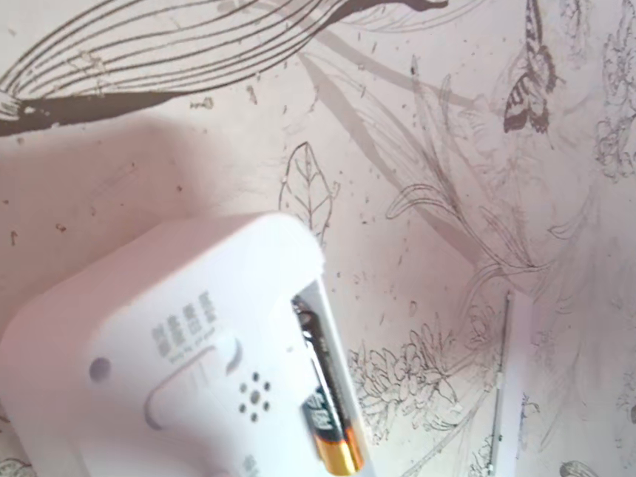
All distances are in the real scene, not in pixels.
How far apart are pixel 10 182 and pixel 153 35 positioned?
0.064m

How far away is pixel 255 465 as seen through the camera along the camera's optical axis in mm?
108

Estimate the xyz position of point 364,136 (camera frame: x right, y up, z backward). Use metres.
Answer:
(0.016, 0.039, -0.230)

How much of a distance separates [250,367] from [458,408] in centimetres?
19.9

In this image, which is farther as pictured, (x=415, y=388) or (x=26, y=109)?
(x=415, y=388)

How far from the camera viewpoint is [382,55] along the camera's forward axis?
0.242 metres

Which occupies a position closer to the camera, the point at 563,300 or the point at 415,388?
the point at 415,388

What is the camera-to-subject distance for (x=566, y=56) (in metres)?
0.405

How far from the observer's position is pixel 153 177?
0.145m

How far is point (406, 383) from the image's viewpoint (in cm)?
24.8

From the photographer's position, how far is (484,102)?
0.313m

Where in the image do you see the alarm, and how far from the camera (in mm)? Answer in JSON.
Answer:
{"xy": [191, 383], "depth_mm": 95}

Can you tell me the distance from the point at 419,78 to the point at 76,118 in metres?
0.178

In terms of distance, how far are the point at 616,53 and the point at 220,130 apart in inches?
15.81

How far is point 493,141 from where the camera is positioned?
32.1 cm

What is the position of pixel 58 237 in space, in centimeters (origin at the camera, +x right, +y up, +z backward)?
(-6.7, 0.1, -11.9)

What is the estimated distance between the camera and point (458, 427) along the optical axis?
28.2cm

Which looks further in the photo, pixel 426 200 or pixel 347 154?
pixel 426 200
